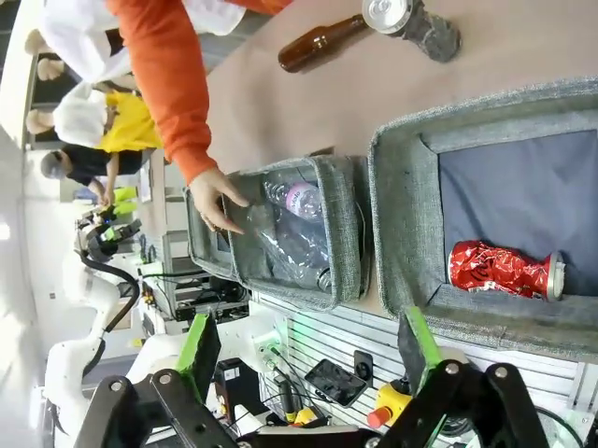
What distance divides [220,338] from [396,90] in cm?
80.2

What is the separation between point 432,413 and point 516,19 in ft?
1.32

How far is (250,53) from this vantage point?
745mm

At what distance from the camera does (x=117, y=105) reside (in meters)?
2.13

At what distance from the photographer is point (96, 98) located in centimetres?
202.0

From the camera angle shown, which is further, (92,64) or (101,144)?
(101,144)

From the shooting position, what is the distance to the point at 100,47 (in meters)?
0.84

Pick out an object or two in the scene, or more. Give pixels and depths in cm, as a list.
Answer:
- Can basket (391,187): 39.1 cm

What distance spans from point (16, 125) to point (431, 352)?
225.49 inches

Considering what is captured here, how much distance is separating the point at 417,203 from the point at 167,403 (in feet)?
1.25

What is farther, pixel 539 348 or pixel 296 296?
pixel 296 296

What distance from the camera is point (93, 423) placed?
0.07 m

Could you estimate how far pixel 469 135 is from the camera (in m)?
0.34

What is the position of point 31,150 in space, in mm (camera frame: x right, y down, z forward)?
(-4275, -1273, 4093)

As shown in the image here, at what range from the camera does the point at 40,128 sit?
1752mm

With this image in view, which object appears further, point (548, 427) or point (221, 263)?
point (221, 263)

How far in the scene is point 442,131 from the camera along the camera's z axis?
36.0 cm

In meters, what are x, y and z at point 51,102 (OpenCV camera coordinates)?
(-3.901, -2.021, 4.053)
